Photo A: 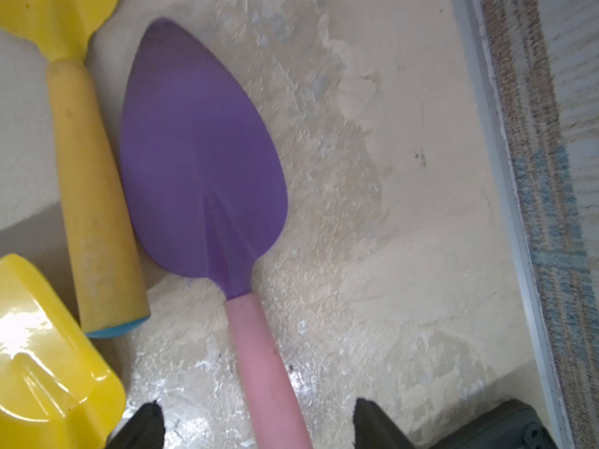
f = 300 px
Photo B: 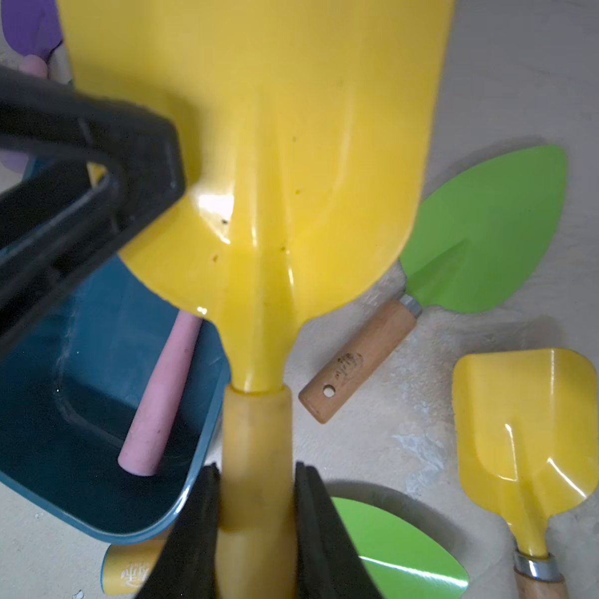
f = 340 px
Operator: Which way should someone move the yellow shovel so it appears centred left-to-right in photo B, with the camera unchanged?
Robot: left
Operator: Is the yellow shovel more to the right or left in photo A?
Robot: left
